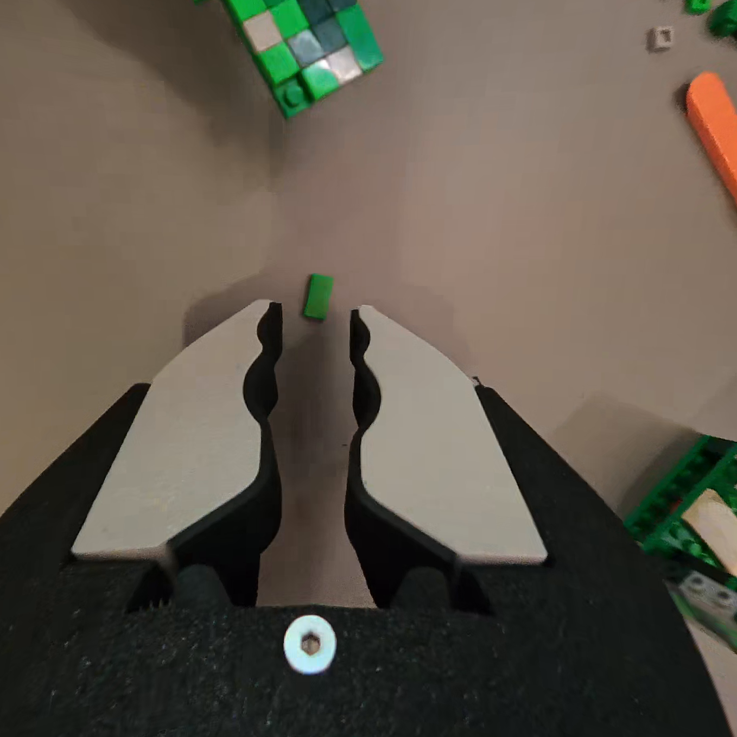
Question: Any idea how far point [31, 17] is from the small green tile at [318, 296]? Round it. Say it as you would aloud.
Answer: five inches

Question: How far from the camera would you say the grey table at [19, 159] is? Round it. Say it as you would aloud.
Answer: five inches

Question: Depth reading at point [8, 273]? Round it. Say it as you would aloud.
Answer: five inches

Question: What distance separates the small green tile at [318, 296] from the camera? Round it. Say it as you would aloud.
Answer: six inches

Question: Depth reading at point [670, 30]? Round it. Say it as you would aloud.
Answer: seven inches

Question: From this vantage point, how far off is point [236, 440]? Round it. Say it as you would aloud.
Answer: three inches

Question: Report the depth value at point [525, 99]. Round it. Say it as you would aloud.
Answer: seven inches

